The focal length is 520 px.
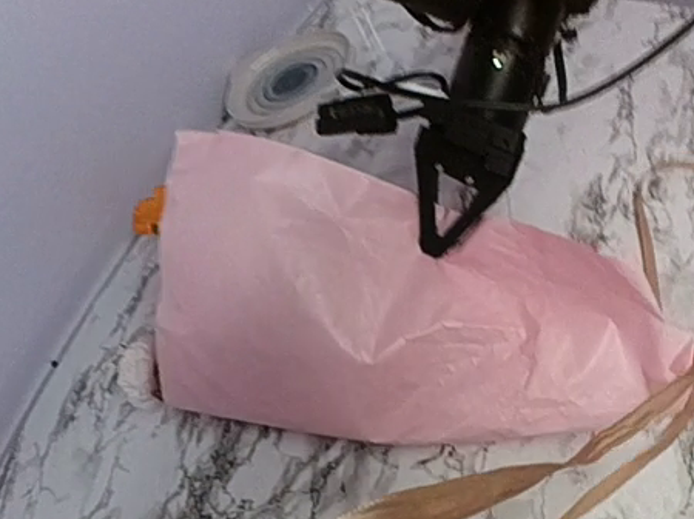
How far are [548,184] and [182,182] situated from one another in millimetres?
305

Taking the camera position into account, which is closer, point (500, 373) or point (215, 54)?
point (500, 373)

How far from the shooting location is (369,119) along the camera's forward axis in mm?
345

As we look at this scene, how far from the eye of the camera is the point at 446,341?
332 millimetres

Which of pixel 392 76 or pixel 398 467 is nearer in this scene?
pixel 398 467

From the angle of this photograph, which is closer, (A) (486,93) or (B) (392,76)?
(A) (486,93)

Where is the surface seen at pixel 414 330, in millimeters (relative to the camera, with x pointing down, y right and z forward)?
(46, 44, 336)

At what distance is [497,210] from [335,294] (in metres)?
0.18

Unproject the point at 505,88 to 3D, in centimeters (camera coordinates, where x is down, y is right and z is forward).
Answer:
(-10.6, 9.7, 30.0)

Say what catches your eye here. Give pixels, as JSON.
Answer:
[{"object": "ribbon", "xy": [495, 495]}]

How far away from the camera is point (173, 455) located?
430 mm

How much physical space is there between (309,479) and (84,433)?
281 mm

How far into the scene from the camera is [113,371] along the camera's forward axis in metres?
0.52

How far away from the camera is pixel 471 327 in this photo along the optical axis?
33.1cm

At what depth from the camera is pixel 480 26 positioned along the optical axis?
0.30m

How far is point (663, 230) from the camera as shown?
367 mm

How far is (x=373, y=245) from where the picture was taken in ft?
1.18

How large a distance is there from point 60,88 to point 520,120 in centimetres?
50.5
